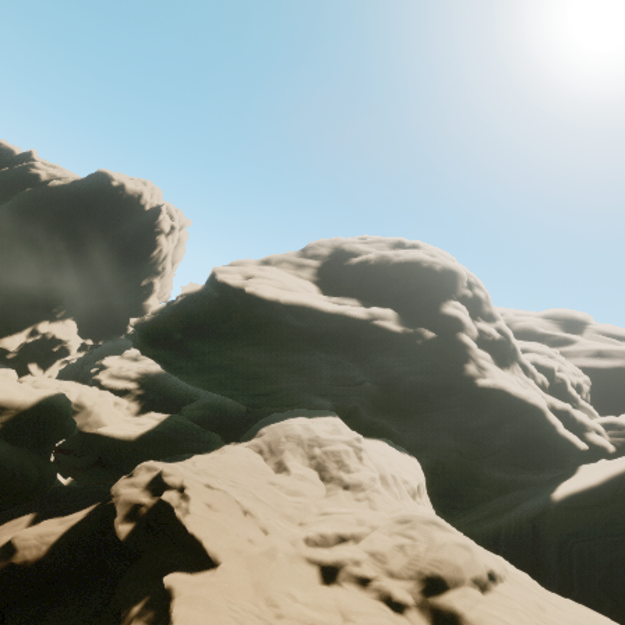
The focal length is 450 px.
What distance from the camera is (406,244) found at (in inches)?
1530

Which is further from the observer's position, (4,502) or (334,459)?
(4,502)

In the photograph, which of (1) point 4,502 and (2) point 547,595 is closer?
(2) point 547,595

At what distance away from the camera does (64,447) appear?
3978 cm

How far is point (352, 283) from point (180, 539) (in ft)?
79.8

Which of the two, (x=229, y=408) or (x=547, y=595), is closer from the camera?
(x=547, y=595)

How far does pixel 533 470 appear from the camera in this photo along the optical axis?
1415 inches

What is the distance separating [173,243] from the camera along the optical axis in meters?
62.1

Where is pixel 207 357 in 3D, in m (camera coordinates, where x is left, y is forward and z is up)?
(6.85, 27.96, -2.97)

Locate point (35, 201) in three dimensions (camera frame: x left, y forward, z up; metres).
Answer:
(31.86, 48.65, 12.66)

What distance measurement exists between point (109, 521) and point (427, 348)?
22286 mm

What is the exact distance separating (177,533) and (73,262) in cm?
4641

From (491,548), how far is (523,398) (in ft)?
33.3

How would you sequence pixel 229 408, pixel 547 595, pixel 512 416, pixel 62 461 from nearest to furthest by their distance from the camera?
pixel 547 595
pixel 512 416
pixel 229 408
pixel 62 461

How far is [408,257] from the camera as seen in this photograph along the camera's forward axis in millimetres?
34238

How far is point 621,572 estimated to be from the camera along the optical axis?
24.0 m

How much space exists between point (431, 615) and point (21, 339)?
46.2m

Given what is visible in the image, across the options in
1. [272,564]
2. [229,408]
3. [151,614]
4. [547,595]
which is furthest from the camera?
[229,408]

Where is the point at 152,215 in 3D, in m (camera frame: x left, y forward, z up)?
(21.43, 58.08, 12.77)

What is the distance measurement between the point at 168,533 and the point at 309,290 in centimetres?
1983

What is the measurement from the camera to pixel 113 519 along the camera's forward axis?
37.7ft

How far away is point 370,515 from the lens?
42.5ft

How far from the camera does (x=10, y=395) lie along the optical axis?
25.0 m
